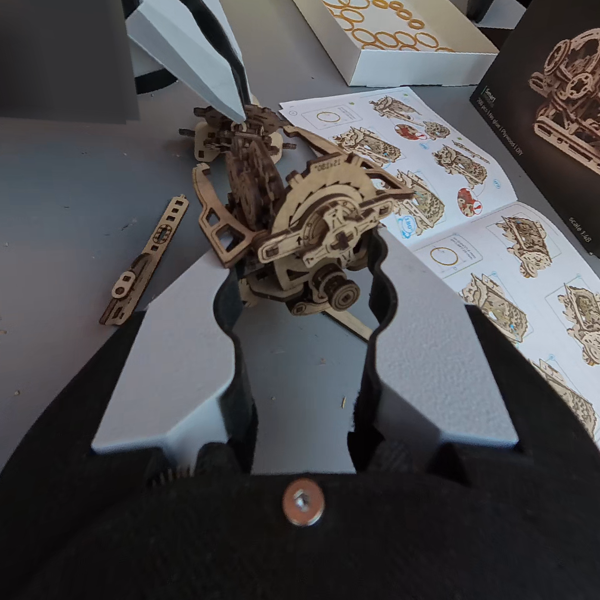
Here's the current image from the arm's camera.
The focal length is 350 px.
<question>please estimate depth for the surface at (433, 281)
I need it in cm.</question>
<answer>Estimated at 10.1 cm.</answer>
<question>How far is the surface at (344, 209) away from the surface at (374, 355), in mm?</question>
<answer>The distance is about 53 mm.</answer>
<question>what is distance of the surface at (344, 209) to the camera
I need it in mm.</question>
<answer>Depth: 111 mm.</answer>
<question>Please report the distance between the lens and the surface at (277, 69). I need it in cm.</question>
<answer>I'd say 28.3 cm.</answer>
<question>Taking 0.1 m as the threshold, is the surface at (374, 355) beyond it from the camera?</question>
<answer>No</answer>
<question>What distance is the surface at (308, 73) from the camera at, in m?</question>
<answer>Approximately 0.289 m.</answer>
